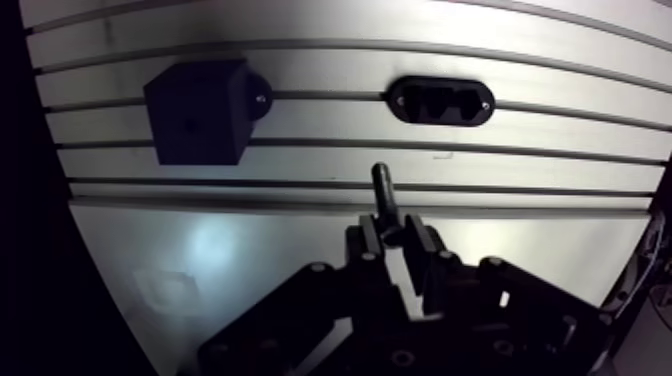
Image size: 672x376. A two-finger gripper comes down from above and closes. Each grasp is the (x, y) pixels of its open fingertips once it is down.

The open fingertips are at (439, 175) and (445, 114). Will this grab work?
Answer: No

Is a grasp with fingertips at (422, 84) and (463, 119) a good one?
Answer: No

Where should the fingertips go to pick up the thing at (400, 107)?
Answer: [[440, 128], [446, 74]]

